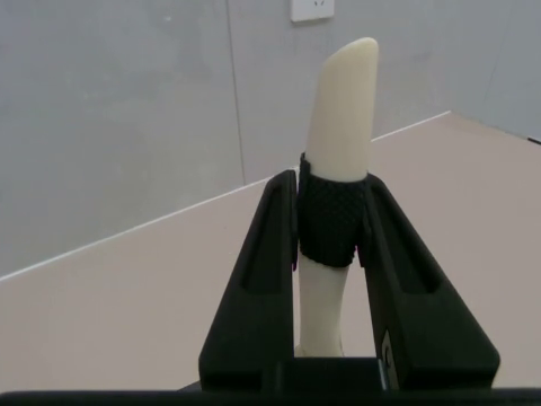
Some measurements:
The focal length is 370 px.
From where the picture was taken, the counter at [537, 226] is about 61cm away.
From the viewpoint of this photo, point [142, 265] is 56cm away.
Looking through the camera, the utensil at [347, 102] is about 10cm away.
